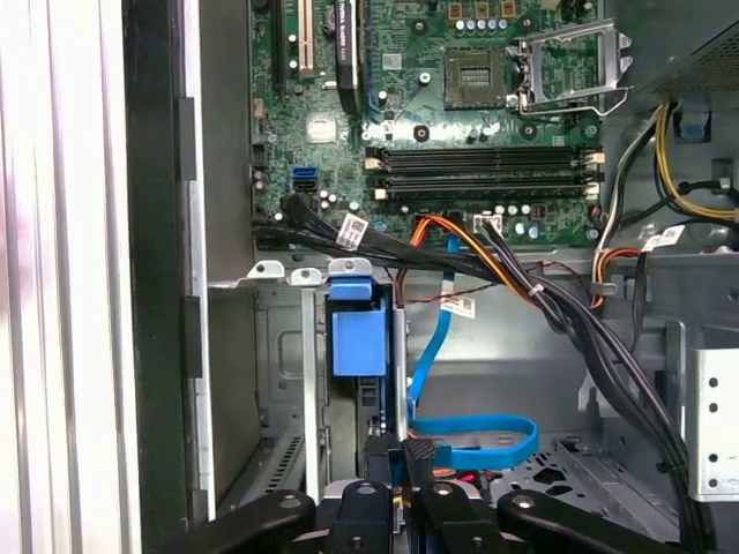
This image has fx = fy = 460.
The distance of the spot at pixel [127, 28] from the blue latch plate at [358, 334] is about 0.15 m.
The distance of the spot at pixel [31, 23] from the spot at pixel [461, 189] is about 0.35 m.
The distance of the spot at pixel [56, 241] from the spot at pixel [211, 461] is about 0.27 m.
The distance of the spot at pixel [169, 336] from the spot at pixel [177, 45] is about 0.11 m.
From the viewpoint, the spot at pixel [56, 241] is farther than the spot at pixel [169, 336] by approximately 0.18 m.
The depth gap between the blue latch plate at [358, 334] and the farther spot at pixel [31, 23] is 0.16 m.
In this image, the depth of the spot at pixel [461, 189] is roughly 0.31 m.
